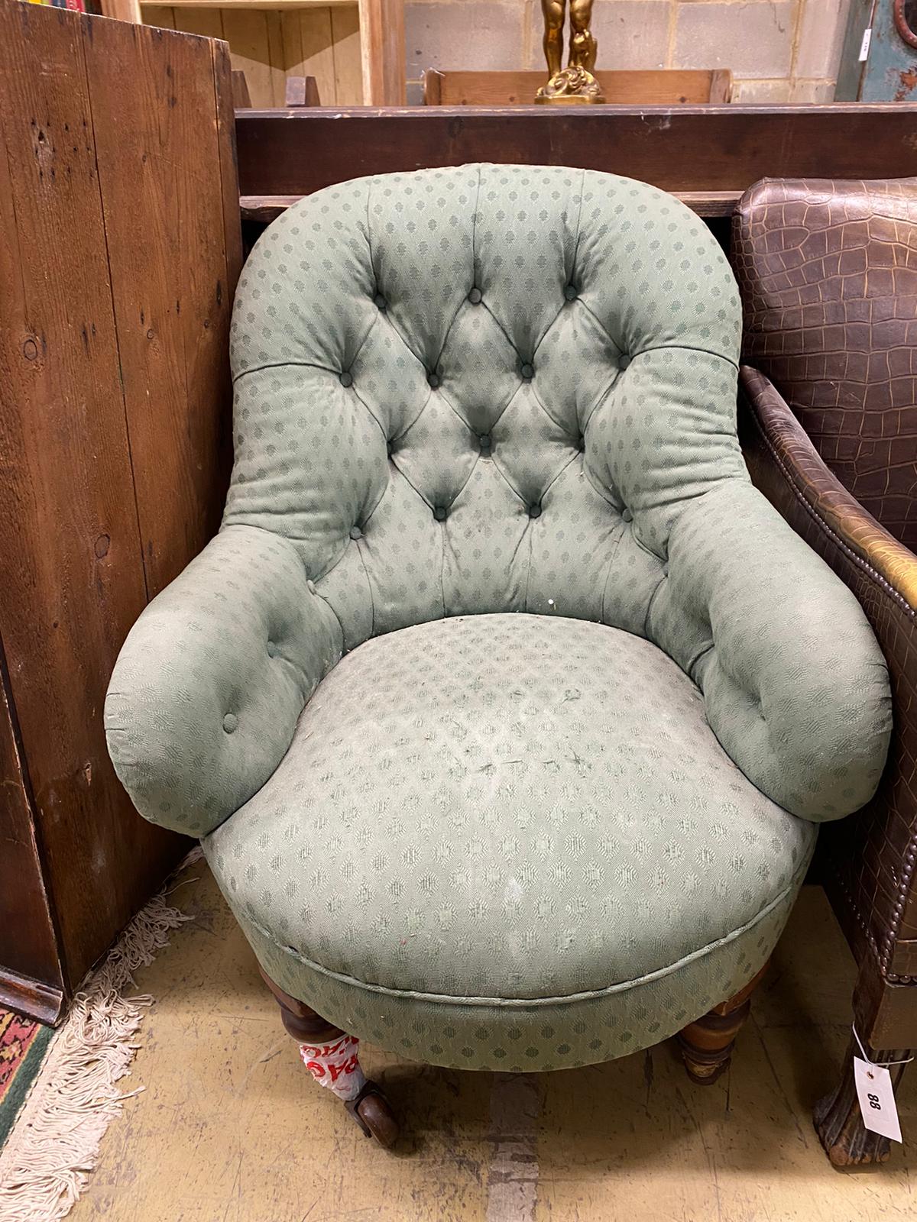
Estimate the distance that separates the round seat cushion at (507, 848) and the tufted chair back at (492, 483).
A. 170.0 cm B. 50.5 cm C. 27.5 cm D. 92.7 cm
B
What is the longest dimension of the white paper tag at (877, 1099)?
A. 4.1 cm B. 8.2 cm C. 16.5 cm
B
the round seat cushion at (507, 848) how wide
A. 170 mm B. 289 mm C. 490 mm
C
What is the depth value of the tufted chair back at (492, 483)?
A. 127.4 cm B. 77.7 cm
A
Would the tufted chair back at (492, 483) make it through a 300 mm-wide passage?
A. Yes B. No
B
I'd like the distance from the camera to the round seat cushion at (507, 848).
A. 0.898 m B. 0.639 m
A
